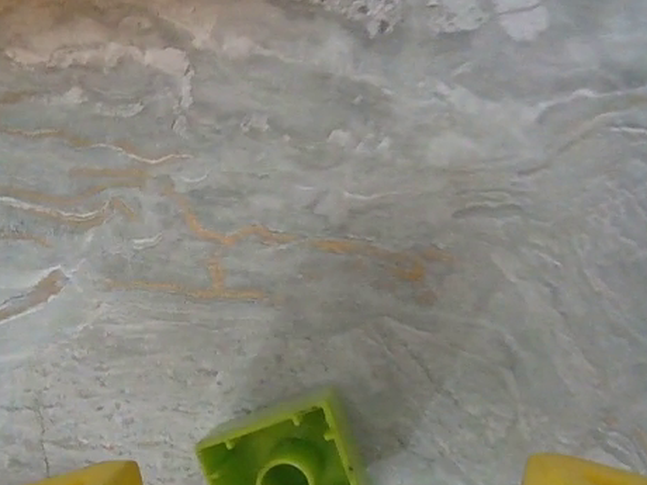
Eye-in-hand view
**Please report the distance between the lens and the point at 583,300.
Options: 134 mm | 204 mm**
134 mm

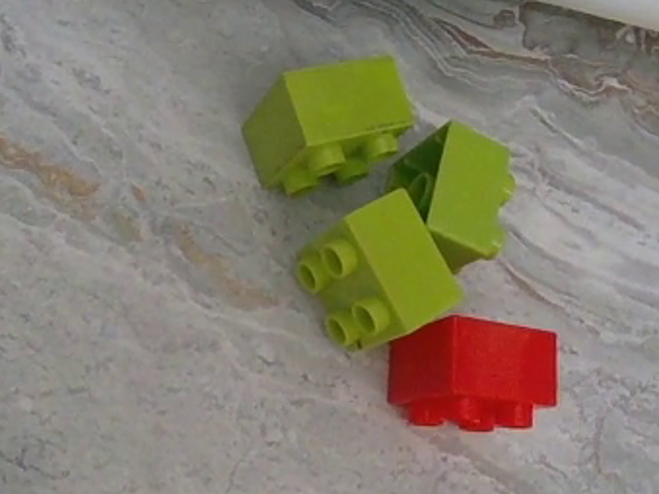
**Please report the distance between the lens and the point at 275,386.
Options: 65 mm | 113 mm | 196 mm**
196 mm

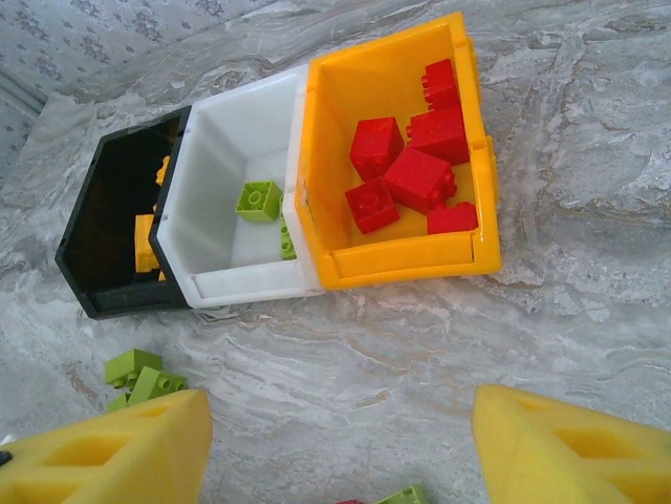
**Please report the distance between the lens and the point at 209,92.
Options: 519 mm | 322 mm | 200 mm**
519 mm

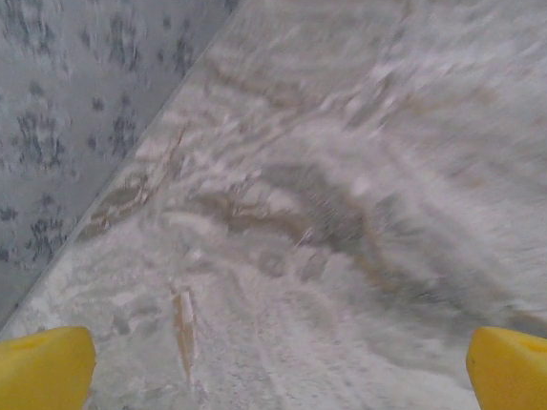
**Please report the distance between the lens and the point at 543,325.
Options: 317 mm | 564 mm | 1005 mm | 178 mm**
178 mm

